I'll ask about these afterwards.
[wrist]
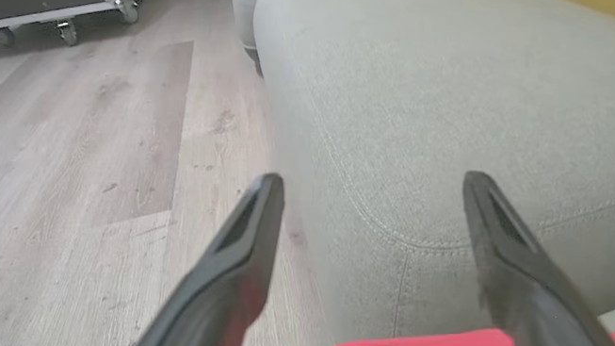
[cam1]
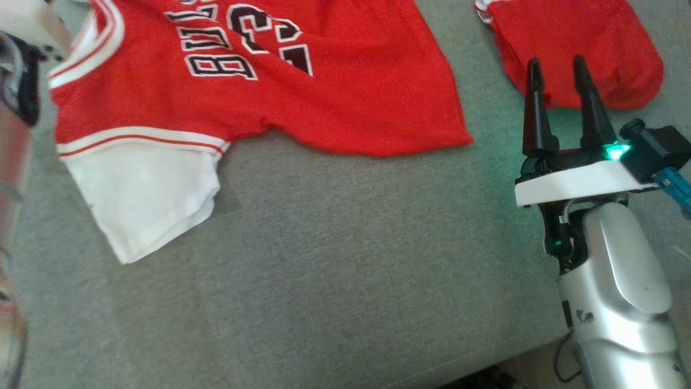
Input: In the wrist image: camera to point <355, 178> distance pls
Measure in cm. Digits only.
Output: 43.9
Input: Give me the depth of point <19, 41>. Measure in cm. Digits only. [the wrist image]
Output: 228.1
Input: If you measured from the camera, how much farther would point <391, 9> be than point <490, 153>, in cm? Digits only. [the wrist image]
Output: 36.8
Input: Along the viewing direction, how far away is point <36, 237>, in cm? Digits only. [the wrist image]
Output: 100.0
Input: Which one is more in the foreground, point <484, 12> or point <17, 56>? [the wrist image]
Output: point <484, 12>
